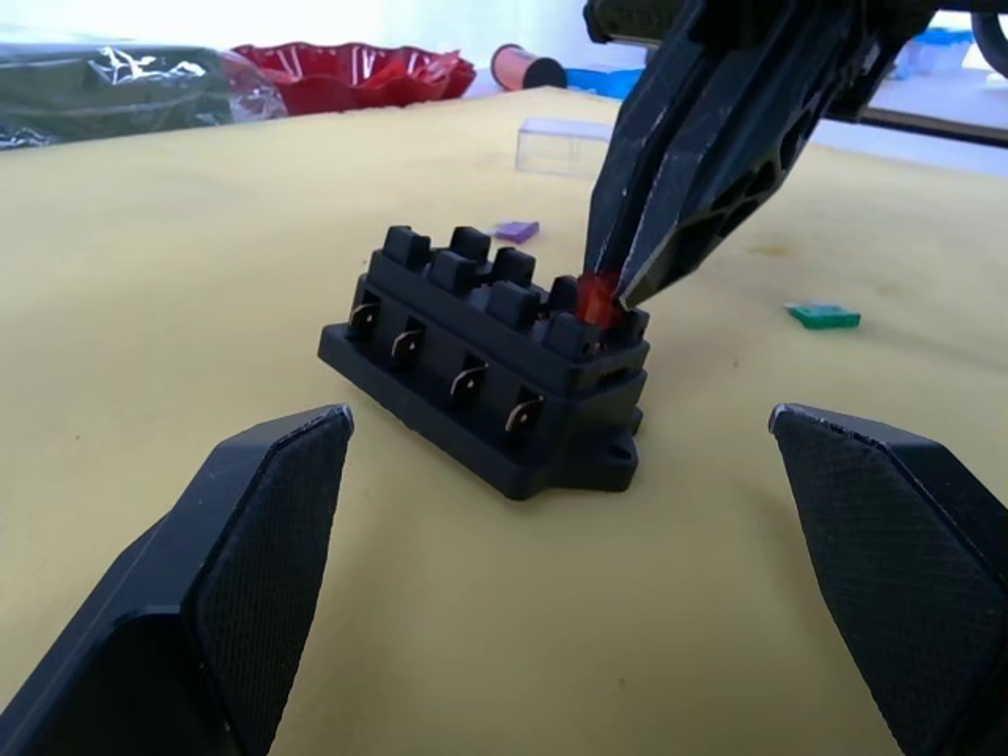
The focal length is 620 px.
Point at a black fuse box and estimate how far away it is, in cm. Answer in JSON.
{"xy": [481, 358], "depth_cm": 13.3}
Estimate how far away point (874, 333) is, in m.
0.204
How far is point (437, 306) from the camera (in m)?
0.141
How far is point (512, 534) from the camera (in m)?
0.122
